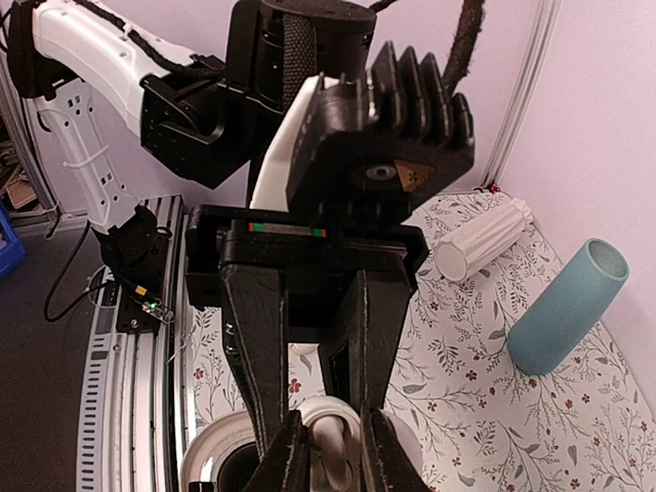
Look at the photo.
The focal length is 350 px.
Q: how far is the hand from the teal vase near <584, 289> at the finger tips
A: 38 centimetres.
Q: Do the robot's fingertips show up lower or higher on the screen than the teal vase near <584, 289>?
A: Lower.
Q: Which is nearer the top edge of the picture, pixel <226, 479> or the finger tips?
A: The finger tips.
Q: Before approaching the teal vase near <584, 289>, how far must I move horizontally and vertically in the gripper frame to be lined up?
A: 30 centimetres to the right, then 10 centimetres down.
